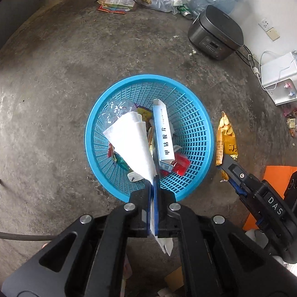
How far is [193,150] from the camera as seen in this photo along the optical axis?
12.66 inches

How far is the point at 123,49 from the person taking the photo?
448 mm

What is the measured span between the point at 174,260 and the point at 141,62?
33.63 inches

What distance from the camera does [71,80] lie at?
1.304 feet

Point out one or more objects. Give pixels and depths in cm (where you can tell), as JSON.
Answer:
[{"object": "white paper napkin", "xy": [131, 142], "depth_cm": 14.1}, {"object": "round sky-blue plastic mesh basket", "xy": [188, 119]}, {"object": "red wrapper", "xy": [181, 163], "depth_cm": 31.8}, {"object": "bare grey concrete floor", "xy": [44, 96], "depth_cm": 37.1}, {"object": "dark grey rice cooker", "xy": [216, 34], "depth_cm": 38.2}]

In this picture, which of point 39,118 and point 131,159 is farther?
point 39,118

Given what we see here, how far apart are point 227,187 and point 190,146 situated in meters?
0.38

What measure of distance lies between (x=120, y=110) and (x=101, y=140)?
0.223 ft

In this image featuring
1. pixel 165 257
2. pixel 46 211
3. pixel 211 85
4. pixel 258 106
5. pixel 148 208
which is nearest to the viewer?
pixel 148 208

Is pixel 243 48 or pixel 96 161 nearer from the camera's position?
pixel 96 161

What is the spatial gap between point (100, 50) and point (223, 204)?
846 millimetres

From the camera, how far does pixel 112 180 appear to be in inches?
9.46

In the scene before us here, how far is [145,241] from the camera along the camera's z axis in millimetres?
447

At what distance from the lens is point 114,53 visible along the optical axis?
0.44 metres

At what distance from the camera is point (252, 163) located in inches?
24.06

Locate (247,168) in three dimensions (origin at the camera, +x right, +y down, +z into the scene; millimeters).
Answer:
(522, 110, 599)

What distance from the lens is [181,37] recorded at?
523 millimetres

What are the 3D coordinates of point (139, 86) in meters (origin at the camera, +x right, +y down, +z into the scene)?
(-0.019, -0.124, 0.260)
